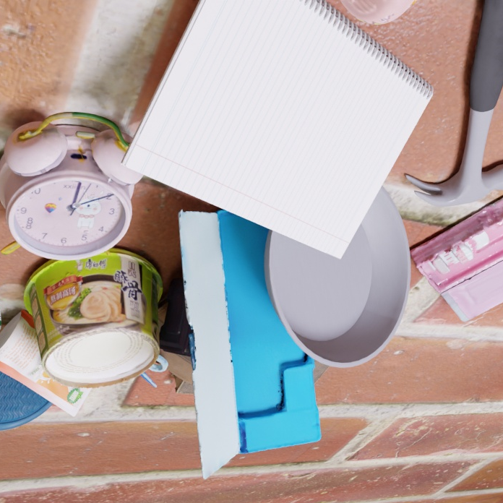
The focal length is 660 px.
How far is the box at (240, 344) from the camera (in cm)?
65.1
